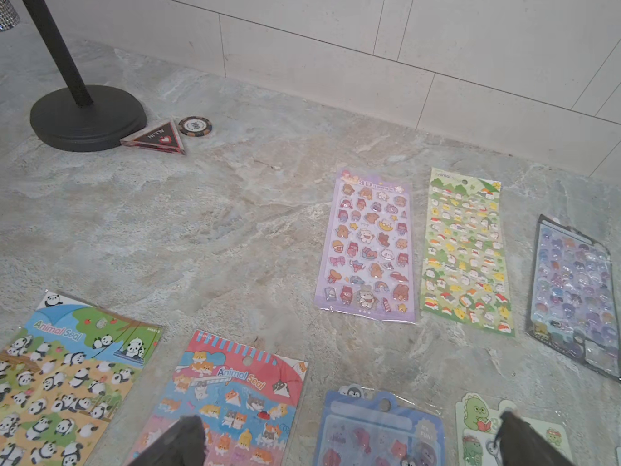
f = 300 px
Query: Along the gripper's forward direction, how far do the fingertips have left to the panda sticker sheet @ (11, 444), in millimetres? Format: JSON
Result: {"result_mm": 58}
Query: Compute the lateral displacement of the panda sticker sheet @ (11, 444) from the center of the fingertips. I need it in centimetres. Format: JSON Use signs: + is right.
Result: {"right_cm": -21.4}
